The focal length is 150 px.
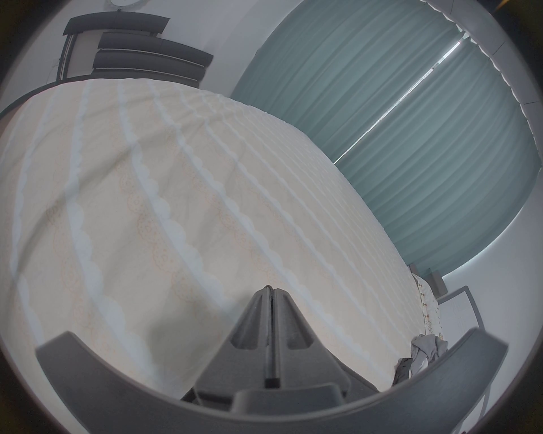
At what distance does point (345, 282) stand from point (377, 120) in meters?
1.345

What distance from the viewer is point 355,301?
21.9 centimetres

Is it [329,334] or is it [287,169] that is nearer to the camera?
[329,334]

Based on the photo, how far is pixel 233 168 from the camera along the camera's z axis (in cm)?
22.3

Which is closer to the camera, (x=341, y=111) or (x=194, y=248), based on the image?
(x=194, y=248)

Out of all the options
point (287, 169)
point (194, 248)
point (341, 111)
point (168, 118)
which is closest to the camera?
point (194, 248)

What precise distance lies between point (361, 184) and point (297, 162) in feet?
3.303

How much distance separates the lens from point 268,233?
0.190m

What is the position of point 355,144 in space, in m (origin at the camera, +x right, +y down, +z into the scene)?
(0.718, -0.625, 1.072)

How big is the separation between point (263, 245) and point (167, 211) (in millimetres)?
110

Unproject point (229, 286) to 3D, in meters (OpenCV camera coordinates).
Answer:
(-0.037, 0.063, 0.122)

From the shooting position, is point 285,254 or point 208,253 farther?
point 285,254

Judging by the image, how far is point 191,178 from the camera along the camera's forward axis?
0.162 m

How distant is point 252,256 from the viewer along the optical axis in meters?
0.156

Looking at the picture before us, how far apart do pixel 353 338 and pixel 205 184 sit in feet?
1.015

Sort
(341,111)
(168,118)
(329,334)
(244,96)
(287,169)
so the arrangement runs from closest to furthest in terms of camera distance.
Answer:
(329,334)
(168,118)
(287,169)
(341,111)
(244,96)

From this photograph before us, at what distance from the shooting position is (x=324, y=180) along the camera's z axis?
0.507 metres

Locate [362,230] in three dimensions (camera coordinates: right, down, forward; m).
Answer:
(0.327, 0.047, 0.471)

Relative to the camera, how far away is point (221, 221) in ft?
0.514

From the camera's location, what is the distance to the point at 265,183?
25.3 cm

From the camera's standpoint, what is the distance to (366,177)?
110.2 centimetres

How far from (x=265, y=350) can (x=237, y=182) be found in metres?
0.200

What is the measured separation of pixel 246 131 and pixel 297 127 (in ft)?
4.013
